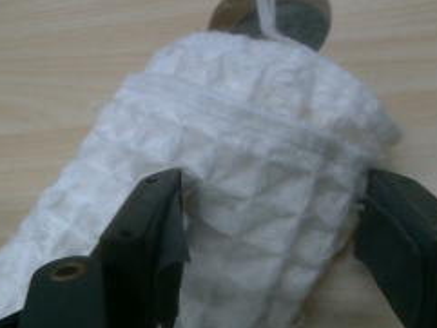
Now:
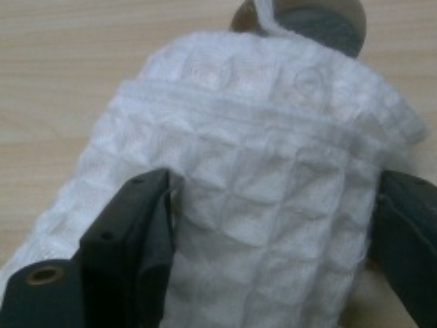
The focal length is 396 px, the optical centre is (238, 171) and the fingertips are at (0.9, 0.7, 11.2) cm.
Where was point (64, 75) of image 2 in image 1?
[63, 71]
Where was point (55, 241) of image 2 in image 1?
[52, 216]
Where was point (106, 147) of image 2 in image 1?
[107, 134]
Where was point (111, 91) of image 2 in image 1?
[113, 84]
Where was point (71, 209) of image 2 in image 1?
[71, 187]
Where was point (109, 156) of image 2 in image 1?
[109, 142]
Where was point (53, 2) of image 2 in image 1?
[55, 5]
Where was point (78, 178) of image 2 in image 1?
[80, 160]
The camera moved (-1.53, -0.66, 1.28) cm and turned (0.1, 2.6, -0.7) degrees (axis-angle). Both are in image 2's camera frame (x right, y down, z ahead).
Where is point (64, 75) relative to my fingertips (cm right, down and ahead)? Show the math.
In image 1: (63, 71)
Lens distortion: small
With the camera's turn undone = (63, 71) rotated by (-0.1, -2.6, 0.7) degrees = (42, 67)
Shift in x = 42 - 64 = -22 px
Pixels from centre = 42 - 238 = -196 px
Depth = (focal length * move right - pixels from centre * move ahead) / shift = (396 * (-1.53) - (-196) * 1.28) / (-22) = (-605.88 - (-250.88)) / (-22) = -355 / (-22) = 16.1 cm
Right of the camera = (x - centre x) * depth / focal length = (64 - 238) * 16.1 / 396 = -7.1 cm
Down from the camera = (y - centre y) * depth / focal length = (75 - 171) * 16.1 / 396 = -3.9 cm
Offset = (right, down, depth) - fingertips = (-7.1, -3.9, 16.1) - (0.9, 0.7, 11.2) = (-8.0, -4.6, 4.9) cm
If I closed now, would that point be between the fingertips? no
